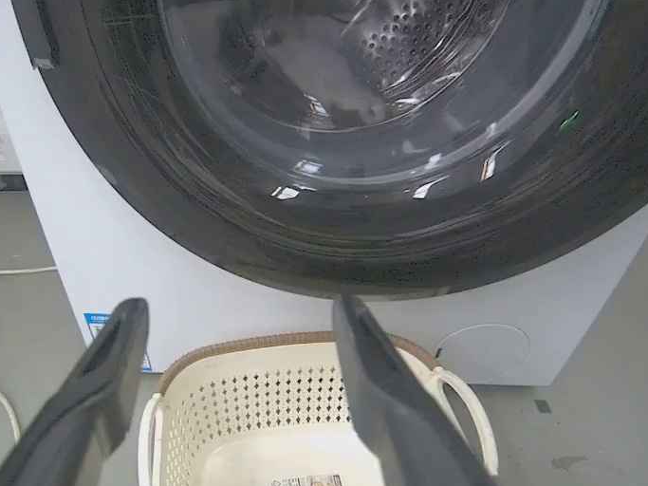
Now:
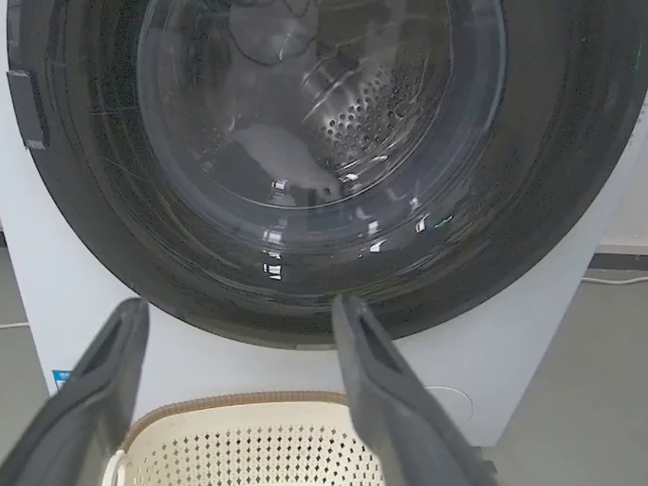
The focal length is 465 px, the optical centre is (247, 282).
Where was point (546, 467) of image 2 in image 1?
[603, 408]
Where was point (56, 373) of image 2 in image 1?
[88, 316]
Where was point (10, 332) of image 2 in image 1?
[40, 277]
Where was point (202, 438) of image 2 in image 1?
[240, 379]
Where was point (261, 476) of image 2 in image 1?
[301, 416]
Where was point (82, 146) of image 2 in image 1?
[95, 64]
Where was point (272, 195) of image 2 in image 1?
[310, 117]
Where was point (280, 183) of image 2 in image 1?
[318, 105]
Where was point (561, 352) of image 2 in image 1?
[621, 286]
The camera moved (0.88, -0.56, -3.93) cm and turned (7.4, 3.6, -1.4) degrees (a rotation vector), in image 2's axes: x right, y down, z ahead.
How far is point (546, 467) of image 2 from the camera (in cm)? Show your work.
Same point in image 1: (603, 408)
Lens distortion: too large to triangulate
Depth ≈ 64.6 cm
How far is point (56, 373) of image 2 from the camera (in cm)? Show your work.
Same point in image 1: (88, 316)
Lens distortion: small
Without the rotation = (88, 316) rotated by (-7.4, -3.6, 1.4) degrees = (50, 374)
Disparity in x = 50 - 56 = -6 px, too small to triangulate
Depth ≈ 58.2 cm
